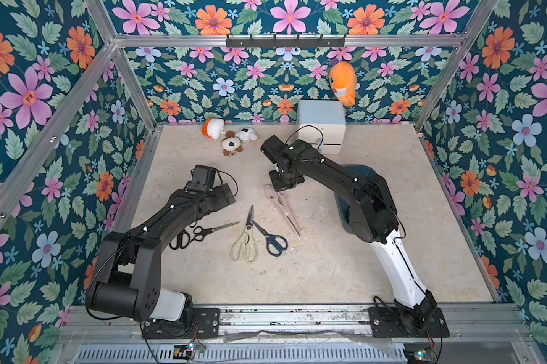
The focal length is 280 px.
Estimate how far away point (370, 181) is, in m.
0.60
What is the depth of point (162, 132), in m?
1.21
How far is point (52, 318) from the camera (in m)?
0.72
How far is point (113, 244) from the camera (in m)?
0.45
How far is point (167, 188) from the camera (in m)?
1.03
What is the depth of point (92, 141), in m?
0.89
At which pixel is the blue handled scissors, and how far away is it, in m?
(275, 244), 0.893 m
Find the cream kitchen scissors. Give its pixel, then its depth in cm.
(246, 249), 87.8 cm
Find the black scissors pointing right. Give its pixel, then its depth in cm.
(199, 232), 91.4 cm
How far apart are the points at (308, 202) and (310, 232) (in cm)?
11.3
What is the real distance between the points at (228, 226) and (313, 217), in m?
0.29
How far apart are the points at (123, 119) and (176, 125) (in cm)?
23.1
